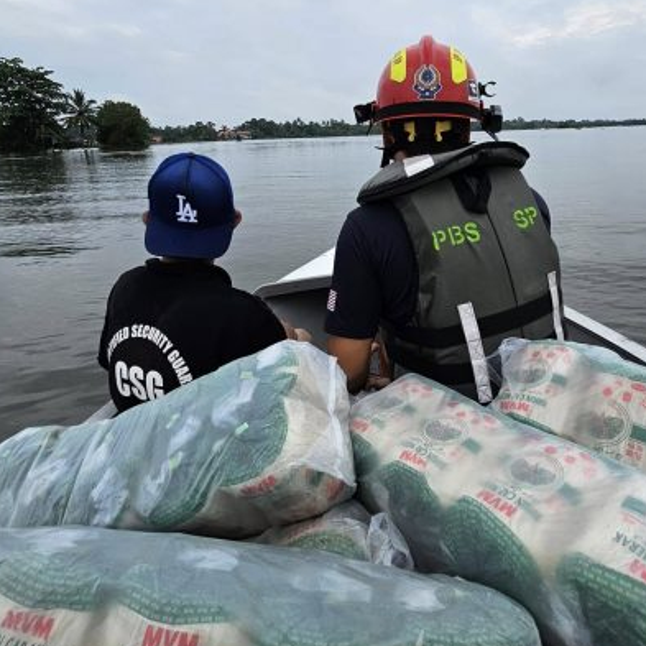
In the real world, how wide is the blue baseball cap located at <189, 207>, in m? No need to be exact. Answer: 0.17m
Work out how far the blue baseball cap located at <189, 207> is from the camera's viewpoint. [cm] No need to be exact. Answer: 123cm
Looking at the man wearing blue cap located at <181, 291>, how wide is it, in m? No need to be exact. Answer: 0.38m
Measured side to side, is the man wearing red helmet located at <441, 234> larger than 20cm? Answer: Yes
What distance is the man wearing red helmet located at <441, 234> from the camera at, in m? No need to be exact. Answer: 1.22m
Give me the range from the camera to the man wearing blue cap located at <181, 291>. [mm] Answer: 1188mm
